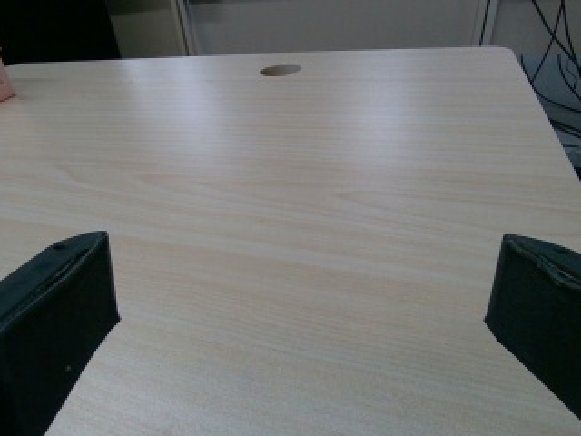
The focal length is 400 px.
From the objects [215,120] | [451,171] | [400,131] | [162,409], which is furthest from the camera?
[215,120]

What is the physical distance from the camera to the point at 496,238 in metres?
0.204

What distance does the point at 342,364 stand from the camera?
15.2 centimetres

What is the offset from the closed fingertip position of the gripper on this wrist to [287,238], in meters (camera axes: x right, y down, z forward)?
(-0.002, 0.003, 0.100)

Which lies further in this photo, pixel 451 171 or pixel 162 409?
pixel 451 171

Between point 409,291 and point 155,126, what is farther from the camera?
point 155,126

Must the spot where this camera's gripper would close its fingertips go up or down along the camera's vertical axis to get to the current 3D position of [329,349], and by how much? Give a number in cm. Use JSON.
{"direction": "down", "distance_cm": 4.4}

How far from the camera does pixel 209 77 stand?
473mm

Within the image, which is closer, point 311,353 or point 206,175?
point 311,353

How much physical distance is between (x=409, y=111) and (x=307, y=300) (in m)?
0.224

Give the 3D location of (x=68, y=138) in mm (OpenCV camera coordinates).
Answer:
(-209, -74, 354)

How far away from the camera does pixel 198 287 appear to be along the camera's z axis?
0.616 feet

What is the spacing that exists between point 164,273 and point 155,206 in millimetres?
67

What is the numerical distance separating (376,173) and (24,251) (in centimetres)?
22.2

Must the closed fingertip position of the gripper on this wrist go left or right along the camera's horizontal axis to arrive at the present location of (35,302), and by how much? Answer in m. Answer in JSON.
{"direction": "left", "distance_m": 0.042}

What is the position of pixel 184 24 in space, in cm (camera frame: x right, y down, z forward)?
(-47.5, -86.5, 172.7)

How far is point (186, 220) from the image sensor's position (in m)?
0.234

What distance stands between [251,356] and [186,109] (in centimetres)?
29.9

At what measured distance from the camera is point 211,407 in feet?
0.460

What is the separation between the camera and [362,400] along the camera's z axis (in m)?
0.141

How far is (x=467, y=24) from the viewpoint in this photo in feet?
4.702

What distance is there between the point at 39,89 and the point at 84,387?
1.632 ft

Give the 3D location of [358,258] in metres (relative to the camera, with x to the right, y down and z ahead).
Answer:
(0.033, 0.020, 0.198)

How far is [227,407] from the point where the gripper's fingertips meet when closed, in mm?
70

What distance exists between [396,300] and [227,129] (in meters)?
0.222

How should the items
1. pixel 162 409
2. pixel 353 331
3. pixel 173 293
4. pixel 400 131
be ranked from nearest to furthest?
1. pixel 162 409
2. pixel 353 331
3. pixel 173 293
4. pixel 400 131

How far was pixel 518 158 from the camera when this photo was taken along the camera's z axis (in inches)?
10.42
